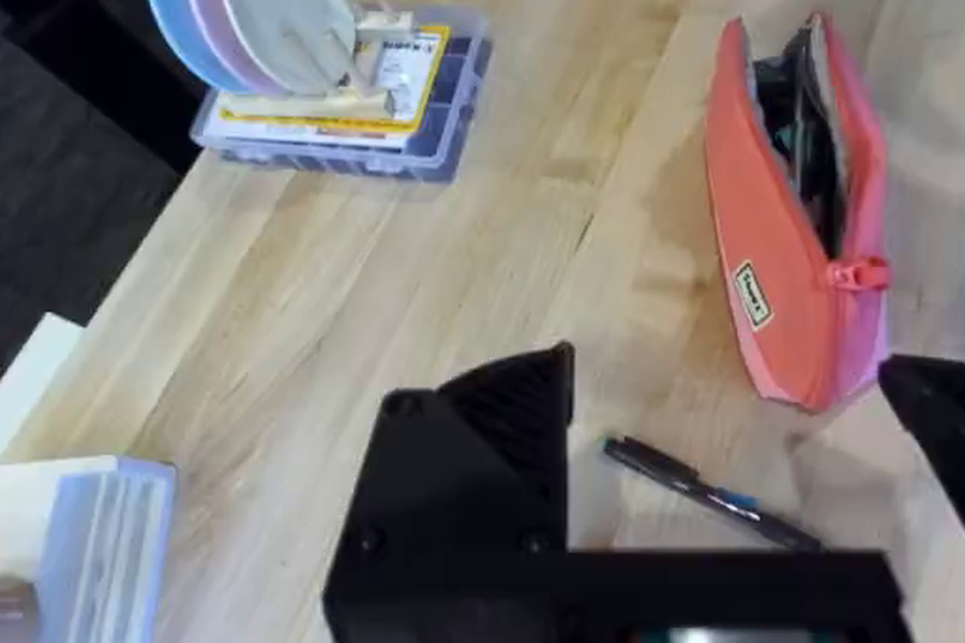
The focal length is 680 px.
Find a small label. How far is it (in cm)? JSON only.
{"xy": [757, 307], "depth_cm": 38.3}
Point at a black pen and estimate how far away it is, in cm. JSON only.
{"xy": [644, 457], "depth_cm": 39.2}
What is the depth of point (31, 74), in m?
1.863
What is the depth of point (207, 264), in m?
0.496
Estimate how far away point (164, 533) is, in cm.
42.4
